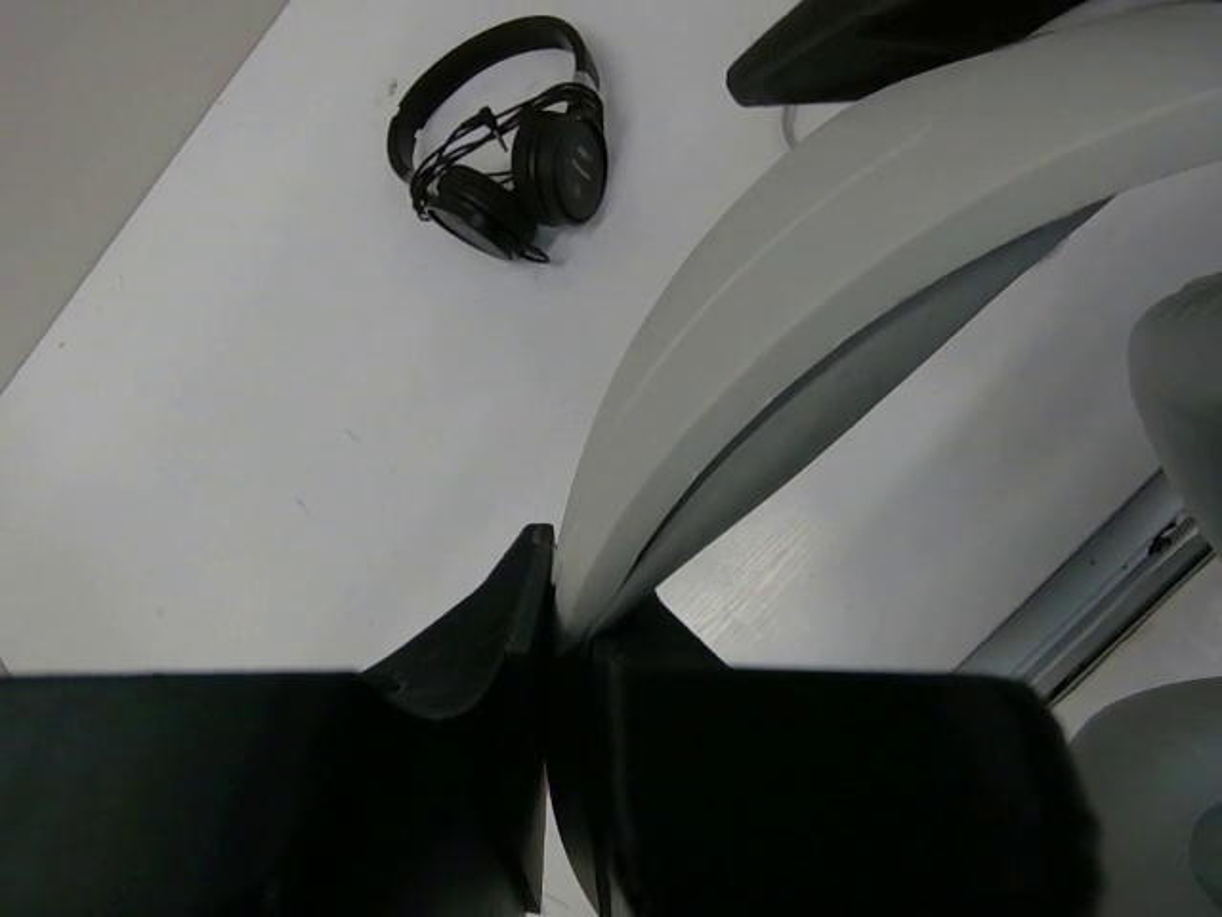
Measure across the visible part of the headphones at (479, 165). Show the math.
Actual span ≈ 13.5 cm
Opposite edges: (413, 202), (601, 99)
Span in the image = √((601 - 413)² + (202 - 99)²) = 214 px
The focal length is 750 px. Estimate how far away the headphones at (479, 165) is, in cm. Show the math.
Depth = focal length × actual span / span in the image = 750 × 13.5 / 214 = 47.3 cm
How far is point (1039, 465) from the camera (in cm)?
39.5
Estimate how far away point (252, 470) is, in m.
0.564
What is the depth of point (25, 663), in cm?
61.7
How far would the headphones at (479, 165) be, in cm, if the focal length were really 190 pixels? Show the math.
Depth = focal length × actual span / span in the image = 190 × 13.5 / 214 = 12.0 cm
